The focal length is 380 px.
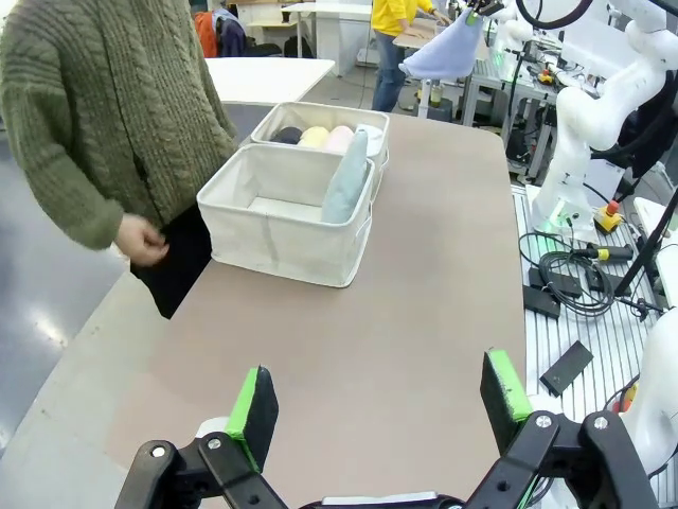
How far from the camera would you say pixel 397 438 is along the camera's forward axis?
0.486 meters

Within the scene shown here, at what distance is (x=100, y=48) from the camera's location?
1.568ft

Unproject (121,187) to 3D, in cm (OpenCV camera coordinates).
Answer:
(-39.4, -13.0, 61.5)

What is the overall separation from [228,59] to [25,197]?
2.264 metres

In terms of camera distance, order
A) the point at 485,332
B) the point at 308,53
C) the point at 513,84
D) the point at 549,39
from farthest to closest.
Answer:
the point at 308,53
the point at 549,39
the point at 513,84
the point at 485,332

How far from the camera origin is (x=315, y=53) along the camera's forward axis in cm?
405.5

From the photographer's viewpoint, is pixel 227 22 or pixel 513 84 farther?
pixel 227 22

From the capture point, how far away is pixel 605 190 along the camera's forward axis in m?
2.126

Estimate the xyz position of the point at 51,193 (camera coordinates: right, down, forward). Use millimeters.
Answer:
(-442, -100, 470)

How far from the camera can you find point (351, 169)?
2.163 ft

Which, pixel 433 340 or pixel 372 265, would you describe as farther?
pixel 372 265

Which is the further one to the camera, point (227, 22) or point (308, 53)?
point (308, 53)

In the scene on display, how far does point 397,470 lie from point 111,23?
0.821 meters

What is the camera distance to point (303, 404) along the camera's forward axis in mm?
520

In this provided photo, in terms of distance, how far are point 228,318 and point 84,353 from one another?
1389 mm

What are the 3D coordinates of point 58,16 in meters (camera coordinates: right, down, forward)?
(-0.443, -0.384, 0.399)

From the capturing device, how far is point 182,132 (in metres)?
0.679

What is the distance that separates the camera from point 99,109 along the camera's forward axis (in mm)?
527

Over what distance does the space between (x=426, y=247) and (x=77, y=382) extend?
1604 millimetres

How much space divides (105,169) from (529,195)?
118.5cm

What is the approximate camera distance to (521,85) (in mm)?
2177

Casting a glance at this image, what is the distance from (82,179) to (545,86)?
8.992 feet

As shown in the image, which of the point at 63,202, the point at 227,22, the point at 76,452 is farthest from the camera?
the point at 227,22
